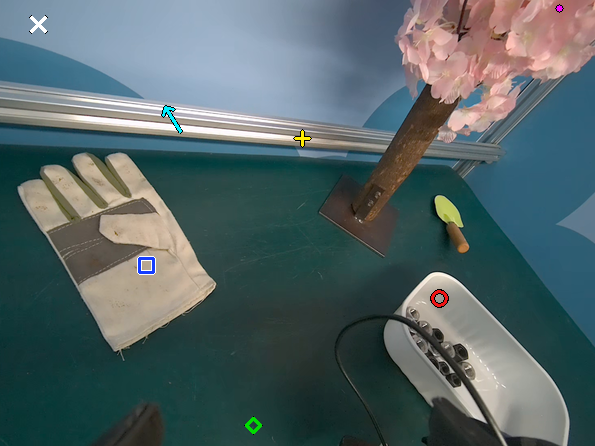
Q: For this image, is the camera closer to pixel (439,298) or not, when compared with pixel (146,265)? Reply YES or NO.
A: NO
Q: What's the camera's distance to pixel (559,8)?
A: about 23.4 cm
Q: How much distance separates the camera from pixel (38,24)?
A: about 31.0 cm
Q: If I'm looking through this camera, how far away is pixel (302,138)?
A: about 47.4 cm
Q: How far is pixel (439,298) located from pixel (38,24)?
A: about 61.0 cm
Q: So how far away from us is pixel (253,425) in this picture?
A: about 26.7 cm
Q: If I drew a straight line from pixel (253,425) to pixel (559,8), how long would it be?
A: about 43.9 cm
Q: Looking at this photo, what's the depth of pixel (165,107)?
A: about 38.0 cm
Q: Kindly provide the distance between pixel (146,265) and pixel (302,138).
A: about 30.2 cm
